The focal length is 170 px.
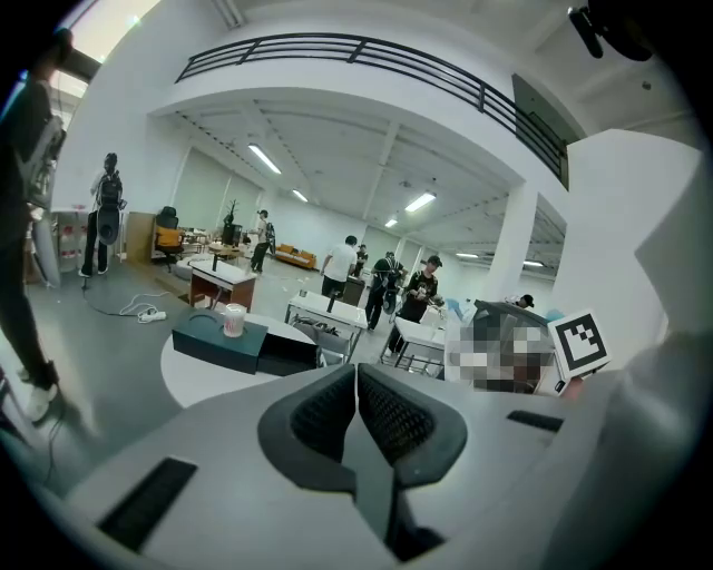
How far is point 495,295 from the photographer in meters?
1.468

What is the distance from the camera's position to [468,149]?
4.095 feet

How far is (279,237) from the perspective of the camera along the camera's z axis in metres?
5.318

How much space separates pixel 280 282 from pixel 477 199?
15.984 ft

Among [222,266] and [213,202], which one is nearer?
[222,266]

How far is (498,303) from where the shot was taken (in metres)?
1.030

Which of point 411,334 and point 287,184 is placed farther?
point 287,184

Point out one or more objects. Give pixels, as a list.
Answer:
- table (206, 375)

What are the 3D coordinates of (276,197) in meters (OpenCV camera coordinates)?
(-2.695, -2.927, 5.095)

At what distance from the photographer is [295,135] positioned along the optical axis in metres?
2.311

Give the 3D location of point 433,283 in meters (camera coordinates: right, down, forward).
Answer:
(1.164, 0.002, 2.389)

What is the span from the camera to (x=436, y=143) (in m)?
1.667

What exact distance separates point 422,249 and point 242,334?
217.20 inches

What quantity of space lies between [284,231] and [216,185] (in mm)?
2535

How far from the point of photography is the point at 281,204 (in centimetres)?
514.0

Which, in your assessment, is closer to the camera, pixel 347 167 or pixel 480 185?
pixel 480 185

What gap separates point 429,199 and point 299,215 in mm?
4107

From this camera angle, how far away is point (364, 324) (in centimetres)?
150.9
